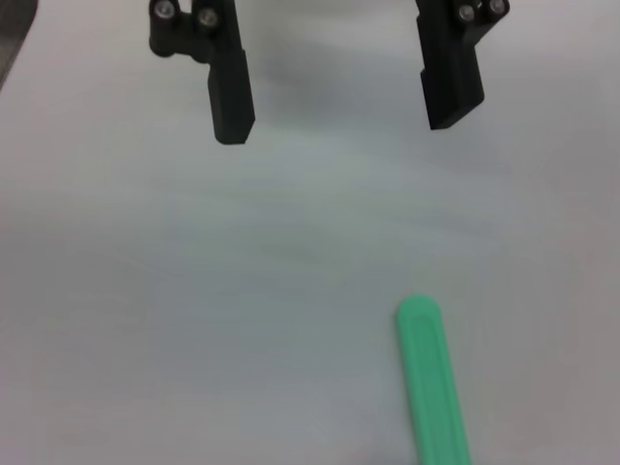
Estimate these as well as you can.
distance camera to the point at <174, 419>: 20.0 cm.
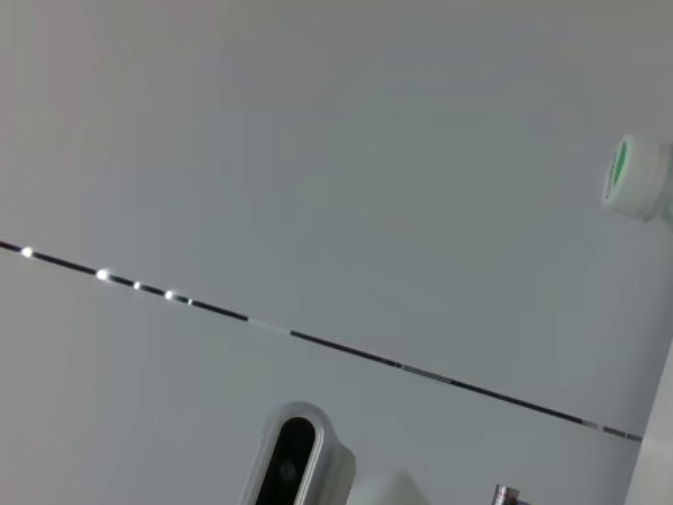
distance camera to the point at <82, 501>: 82.0 cm.
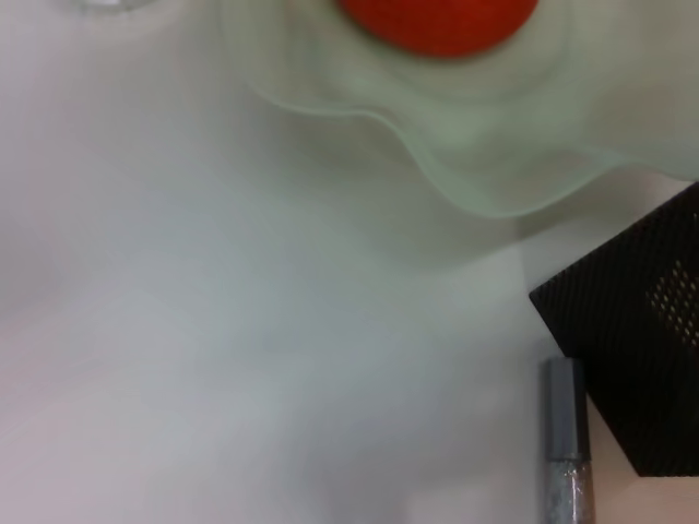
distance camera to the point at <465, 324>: 22.7 cm.
